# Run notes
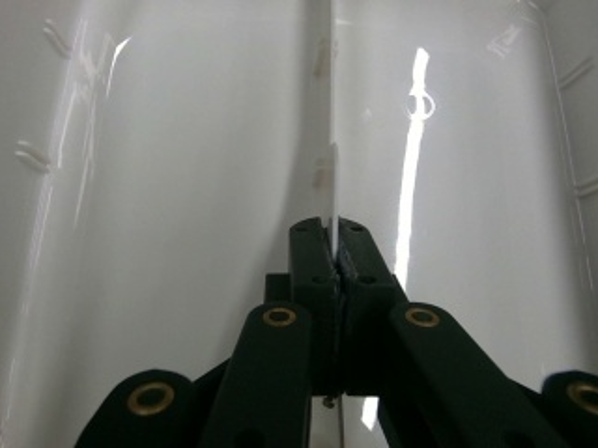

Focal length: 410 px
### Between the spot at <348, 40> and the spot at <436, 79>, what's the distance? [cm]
5 cm

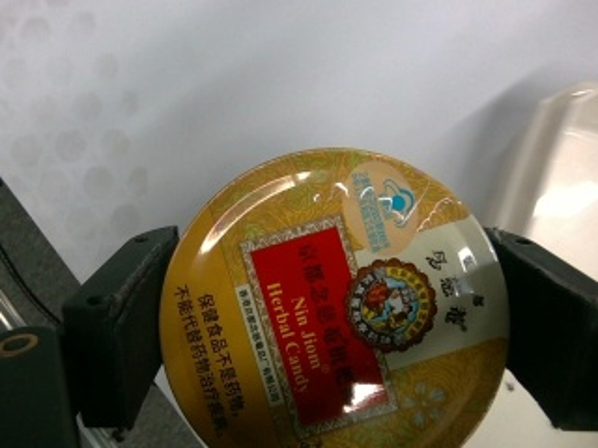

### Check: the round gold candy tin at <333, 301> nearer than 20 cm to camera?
Yes

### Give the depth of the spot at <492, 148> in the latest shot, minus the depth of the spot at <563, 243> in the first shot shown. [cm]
-3 cm

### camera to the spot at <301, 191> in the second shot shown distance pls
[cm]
8 cm

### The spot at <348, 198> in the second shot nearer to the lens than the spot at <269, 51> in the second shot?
Yes

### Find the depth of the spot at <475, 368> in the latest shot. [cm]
8 cm

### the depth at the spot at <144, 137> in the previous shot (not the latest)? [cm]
19 cm

